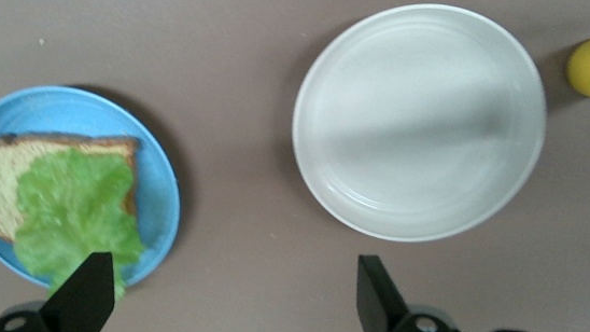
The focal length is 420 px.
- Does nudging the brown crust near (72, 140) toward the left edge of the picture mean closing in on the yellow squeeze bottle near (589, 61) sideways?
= no
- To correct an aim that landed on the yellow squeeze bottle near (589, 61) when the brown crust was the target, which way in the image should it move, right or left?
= left
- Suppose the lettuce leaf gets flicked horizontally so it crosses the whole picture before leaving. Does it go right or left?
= right
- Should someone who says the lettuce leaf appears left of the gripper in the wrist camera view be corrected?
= no
